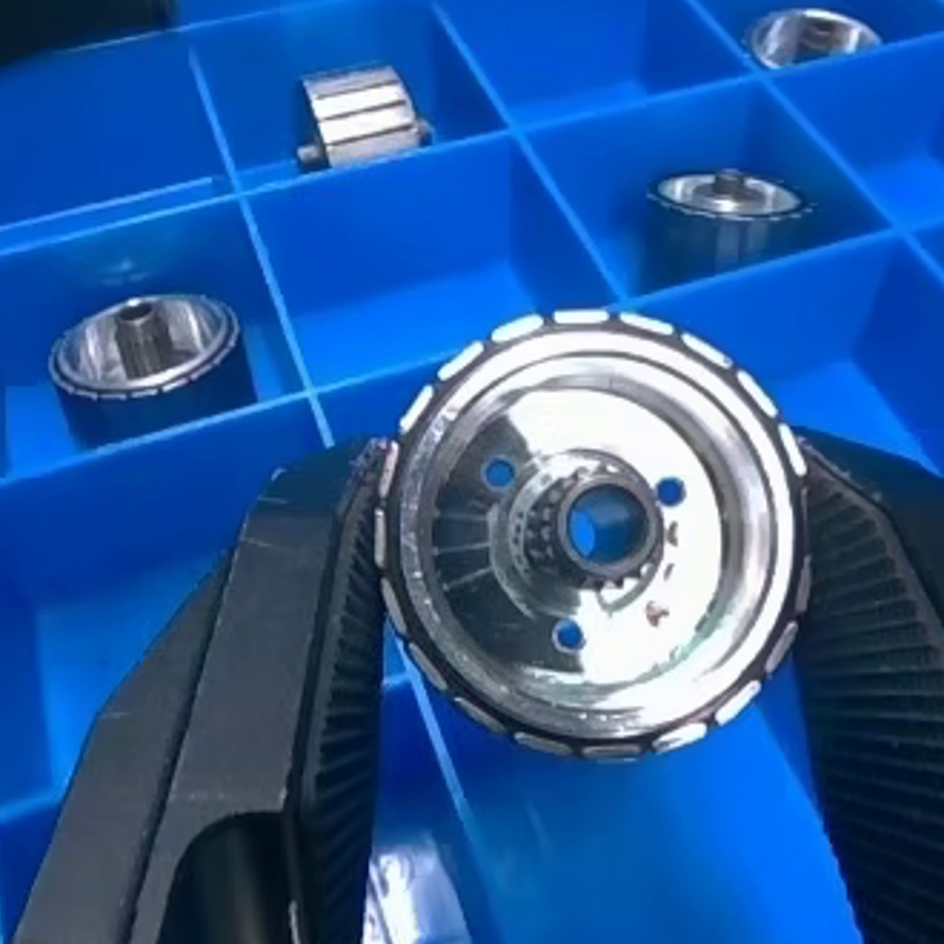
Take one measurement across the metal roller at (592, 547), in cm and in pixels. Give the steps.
True size ≈ 3.5 cm
Edges: (592, 313), (592, 756)
Size in pixels = 756 - 313 = 443 px
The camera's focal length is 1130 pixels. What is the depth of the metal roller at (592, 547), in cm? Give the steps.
Distance from the camera = focal length · true size / size in pixels = 1130 · 3.5 / 443 = 8.9 cm
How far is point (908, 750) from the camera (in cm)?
7.0
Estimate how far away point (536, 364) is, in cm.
9.6
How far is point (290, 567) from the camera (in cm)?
7.6
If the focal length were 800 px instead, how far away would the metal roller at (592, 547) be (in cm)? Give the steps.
Distance from the camera = focal length · true size / size in pixels = 800 · 3.5 / 443 = 6.3 cm
